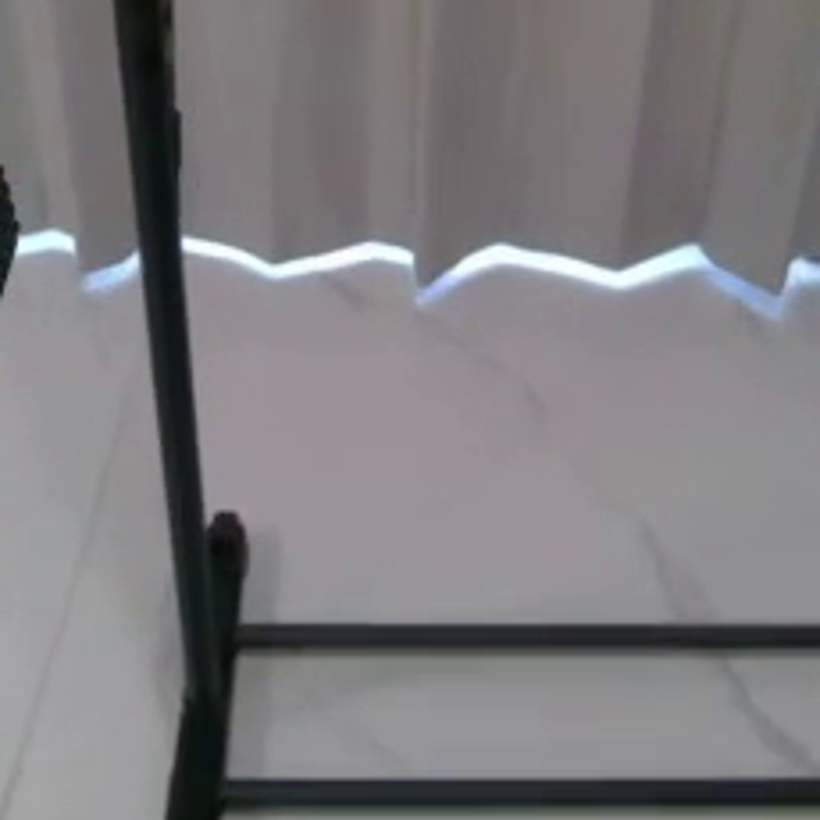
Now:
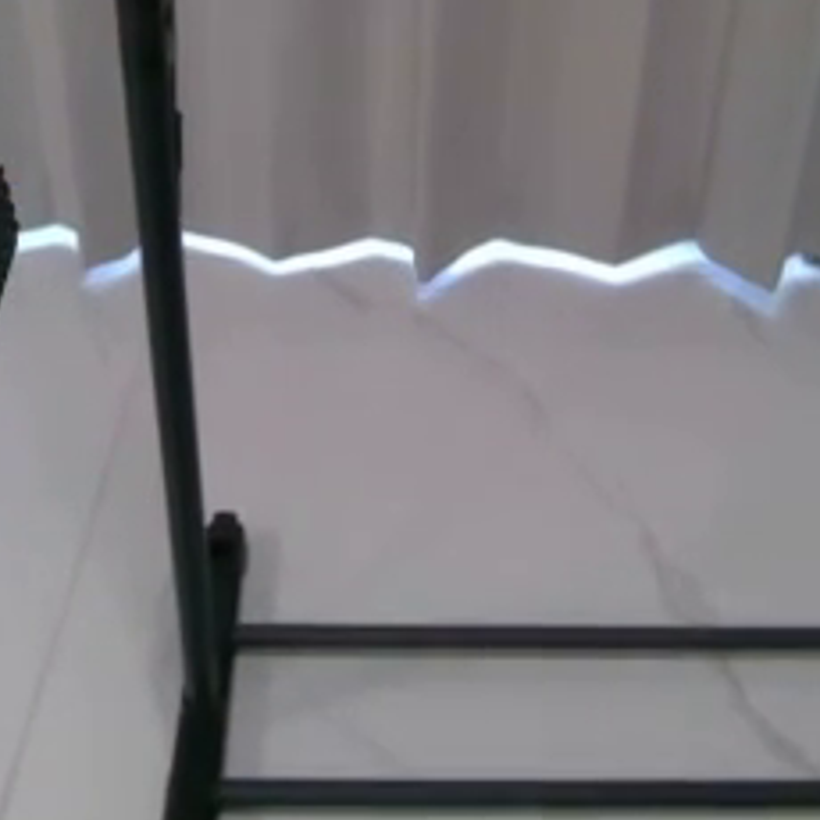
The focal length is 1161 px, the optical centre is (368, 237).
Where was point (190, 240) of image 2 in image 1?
[189, 243]
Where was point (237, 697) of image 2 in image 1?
[239, 697]
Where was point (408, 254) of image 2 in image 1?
[408, 258]
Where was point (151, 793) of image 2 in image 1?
[153, 793]
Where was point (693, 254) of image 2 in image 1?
[696, 259]
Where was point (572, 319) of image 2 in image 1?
[572, 317]
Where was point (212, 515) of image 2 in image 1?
[212, 514]
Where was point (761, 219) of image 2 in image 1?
[765, 222]
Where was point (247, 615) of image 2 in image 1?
[249, 615]
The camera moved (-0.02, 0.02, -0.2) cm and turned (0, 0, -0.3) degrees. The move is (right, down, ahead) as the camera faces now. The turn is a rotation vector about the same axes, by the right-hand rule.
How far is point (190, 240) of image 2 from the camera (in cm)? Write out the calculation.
In image 1: (189, 243)
Lens distortion: small
Without the rotation = (189, 243) rotated by (0, 0, 0.3) degrees = (189, 242)
Parallax in y = 242 - 240 = 2 px, too small to triangulate
Depth ≈ 148.1 cm
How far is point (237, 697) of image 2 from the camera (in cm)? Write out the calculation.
In image 1: (239, 697)
Lens distortion: small
Without the rotation = (239, 697) rotated by (0, 0, 0.3) degrees = (237, 696)
Parallax in y = 696 - 697 = -1 px, too small to triangulate
Depth ≈ 90.3 cm
